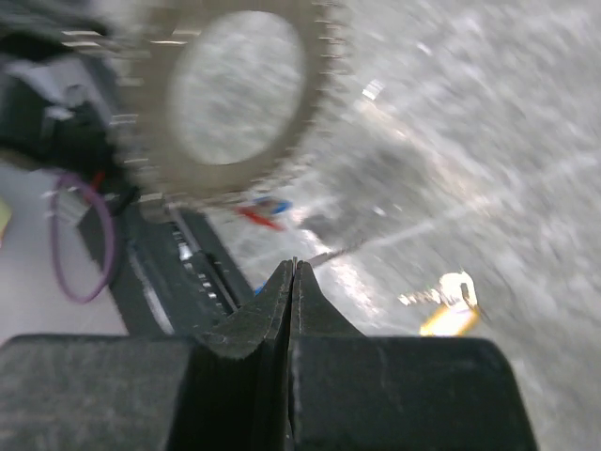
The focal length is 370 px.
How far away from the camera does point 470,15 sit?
0.296 meters

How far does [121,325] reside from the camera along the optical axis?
0.412 m

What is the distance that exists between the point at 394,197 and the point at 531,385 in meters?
0.158

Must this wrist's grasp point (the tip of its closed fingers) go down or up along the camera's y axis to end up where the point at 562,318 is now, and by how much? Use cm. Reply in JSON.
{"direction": "down", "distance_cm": 4.2}

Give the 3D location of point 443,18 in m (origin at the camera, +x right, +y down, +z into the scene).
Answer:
(0.114, -0.172, 0.306)

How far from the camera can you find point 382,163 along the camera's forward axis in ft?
1.010

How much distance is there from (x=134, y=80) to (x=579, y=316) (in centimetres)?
28.0

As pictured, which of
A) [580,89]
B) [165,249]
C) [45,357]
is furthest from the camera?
[165,249]

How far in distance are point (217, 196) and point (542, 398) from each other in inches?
9.19

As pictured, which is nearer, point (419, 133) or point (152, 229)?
point (419, 133)

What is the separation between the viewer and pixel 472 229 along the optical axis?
10.49 inches

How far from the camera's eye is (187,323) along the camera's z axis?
0.370 metres

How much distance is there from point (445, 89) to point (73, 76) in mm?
553

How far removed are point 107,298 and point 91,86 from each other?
31.5cm

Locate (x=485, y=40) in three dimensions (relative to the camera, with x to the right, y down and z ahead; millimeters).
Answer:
(140, -143, 286)

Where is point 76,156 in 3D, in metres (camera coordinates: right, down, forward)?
(-0.279, -0.081, 0.442)

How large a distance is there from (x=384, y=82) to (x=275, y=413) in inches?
12.10

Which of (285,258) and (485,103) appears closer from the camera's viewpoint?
(485,103)

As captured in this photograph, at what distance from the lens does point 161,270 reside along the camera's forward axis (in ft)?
1.314

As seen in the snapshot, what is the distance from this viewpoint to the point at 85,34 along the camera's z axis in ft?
0.449

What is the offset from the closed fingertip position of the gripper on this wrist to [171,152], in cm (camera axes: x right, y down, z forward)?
(-5.8, -5.2, 2.3)

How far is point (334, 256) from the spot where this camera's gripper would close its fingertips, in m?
0.166

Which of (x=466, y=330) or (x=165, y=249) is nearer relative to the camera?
(x=466, y=330)

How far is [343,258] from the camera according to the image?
0.308m

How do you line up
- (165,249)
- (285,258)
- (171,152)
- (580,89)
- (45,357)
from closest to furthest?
(45,357)
(171,152)
(580,89)
(285,258)
(165,249)

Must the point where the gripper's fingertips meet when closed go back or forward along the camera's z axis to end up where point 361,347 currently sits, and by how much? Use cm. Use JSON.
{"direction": "back", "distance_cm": 11.6}

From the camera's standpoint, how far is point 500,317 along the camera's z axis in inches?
9.79
